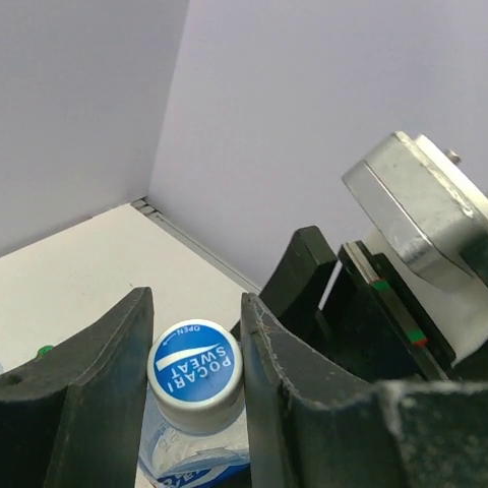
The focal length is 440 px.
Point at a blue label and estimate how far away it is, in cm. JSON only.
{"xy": [194, 355], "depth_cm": 12.7}
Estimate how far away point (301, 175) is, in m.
0.858
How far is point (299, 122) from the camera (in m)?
0.823
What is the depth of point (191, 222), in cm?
108.0
